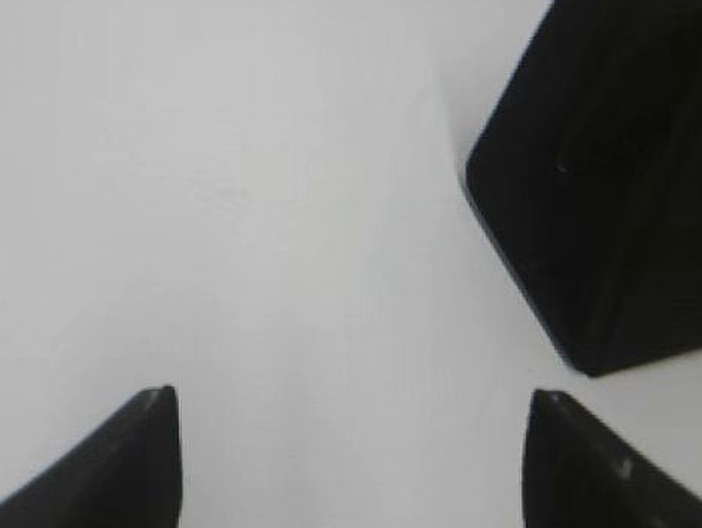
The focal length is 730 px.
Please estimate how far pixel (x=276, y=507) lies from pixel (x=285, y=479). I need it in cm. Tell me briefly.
Estimated: 1.3 cm.

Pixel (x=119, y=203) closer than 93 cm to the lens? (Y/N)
Y.

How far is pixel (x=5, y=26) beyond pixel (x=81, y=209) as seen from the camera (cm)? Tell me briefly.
9.2 cm, approximately.

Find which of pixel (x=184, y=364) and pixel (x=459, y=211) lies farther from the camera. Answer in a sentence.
Pixel (x=459, y=211) is more distant.

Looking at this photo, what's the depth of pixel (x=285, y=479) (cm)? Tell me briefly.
Close to 33.8 cm.

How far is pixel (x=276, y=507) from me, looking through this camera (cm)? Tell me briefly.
About 32.9 cm.

